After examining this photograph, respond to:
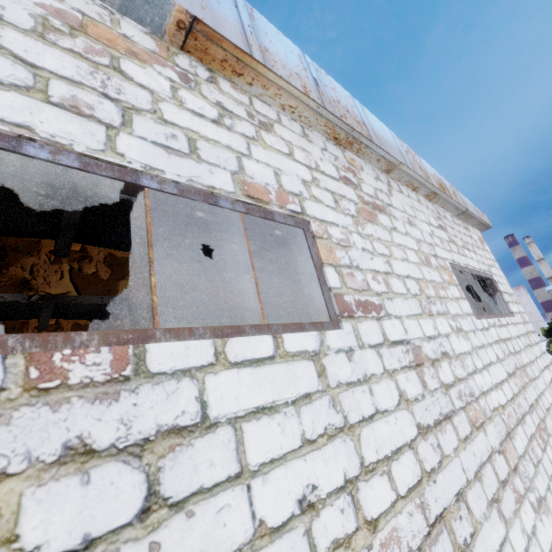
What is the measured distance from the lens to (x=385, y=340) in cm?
264

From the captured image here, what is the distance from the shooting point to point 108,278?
5.87 metres

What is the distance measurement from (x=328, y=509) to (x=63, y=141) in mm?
2405

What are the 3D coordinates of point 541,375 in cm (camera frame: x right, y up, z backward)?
(533, -199, -569)

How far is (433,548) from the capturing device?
1902 mm

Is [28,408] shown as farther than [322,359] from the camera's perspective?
No

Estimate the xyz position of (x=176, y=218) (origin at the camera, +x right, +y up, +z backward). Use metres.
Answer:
(-1.71, 1.00, -5.04)

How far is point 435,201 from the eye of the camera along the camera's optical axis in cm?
612

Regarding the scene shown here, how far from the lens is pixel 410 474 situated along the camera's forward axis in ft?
6.80

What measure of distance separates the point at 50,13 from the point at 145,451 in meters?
2.60

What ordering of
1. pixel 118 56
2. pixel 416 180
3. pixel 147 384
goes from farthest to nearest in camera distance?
pixel 416 180
pixel 118 56
pixel 147 384

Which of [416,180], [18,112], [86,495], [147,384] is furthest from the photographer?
[416,180]

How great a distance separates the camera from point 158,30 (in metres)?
2.42

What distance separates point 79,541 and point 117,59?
8.71 ft

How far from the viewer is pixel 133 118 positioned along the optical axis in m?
1.89

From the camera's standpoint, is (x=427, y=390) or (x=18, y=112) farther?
(x=427, y=390)

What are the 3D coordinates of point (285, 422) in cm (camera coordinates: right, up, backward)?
(5, -82, -162)

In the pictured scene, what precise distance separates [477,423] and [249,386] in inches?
115

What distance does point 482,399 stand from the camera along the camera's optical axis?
3421mm

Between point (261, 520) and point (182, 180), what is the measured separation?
1.94m

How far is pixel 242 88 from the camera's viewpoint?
299 centimetres

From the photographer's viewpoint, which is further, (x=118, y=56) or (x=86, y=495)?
(x=118, y=56)

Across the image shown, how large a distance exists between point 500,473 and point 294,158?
3.88 meters
